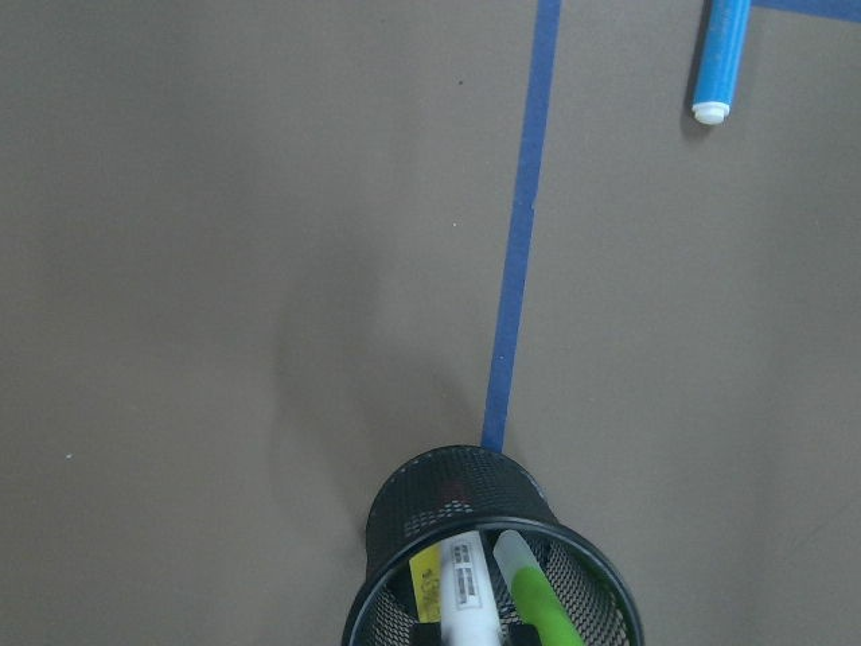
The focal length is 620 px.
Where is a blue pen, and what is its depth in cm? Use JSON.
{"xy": [728, 20], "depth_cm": 26.2}
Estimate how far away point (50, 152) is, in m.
0.259
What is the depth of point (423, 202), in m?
0.270
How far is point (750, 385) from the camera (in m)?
0.284
